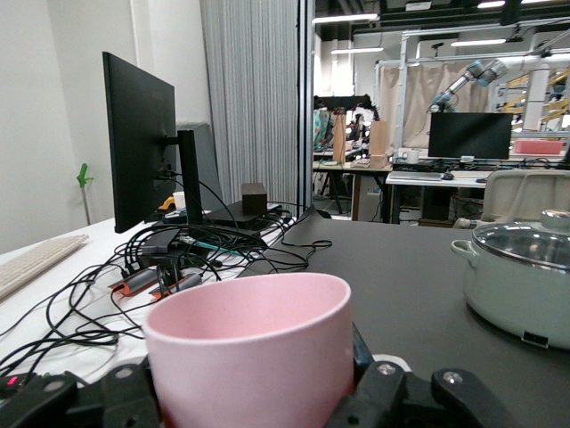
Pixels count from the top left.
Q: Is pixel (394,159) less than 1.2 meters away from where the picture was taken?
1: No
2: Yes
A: 1
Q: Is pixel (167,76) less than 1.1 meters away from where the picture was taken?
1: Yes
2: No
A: 2
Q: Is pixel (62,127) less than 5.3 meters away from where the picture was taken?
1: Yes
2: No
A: 1
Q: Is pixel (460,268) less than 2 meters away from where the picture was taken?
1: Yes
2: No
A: 1
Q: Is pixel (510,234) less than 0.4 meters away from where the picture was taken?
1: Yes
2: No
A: 2
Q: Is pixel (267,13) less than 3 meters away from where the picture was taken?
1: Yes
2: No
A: 1
